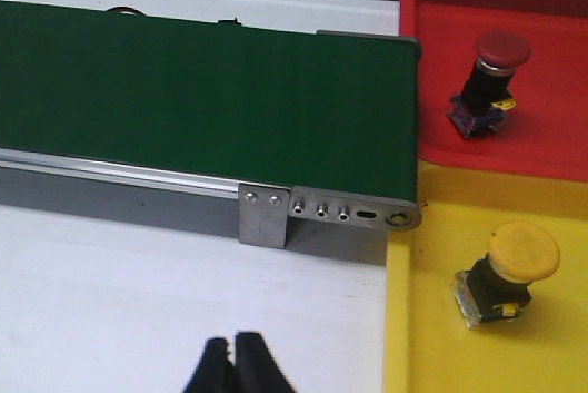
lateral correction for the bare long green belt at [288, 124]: Right: 35 millimetres.
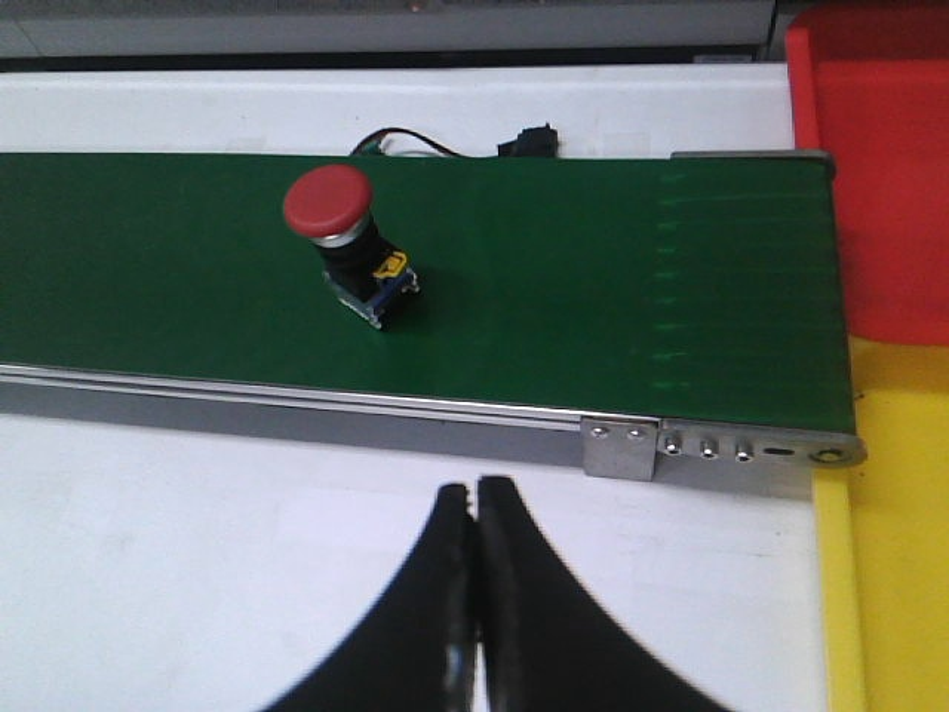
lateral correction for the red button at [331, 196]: Left: 61 millimetres.
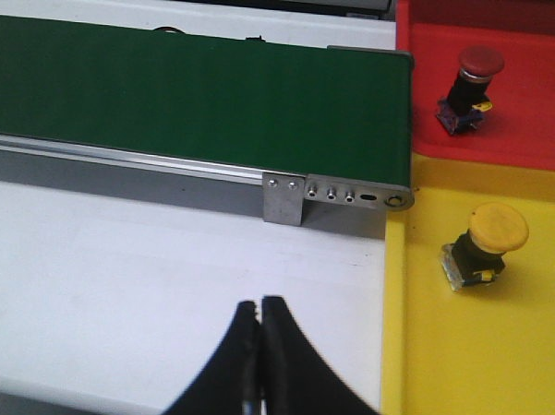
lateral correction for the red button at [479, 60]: Right: 187 millimetres.
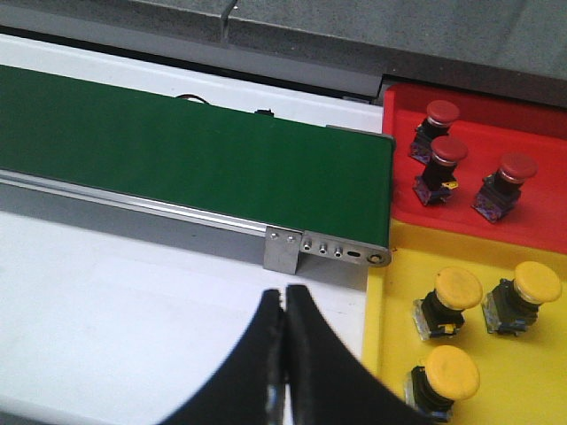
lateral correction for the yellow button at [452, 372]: Right: 116 millimetres.
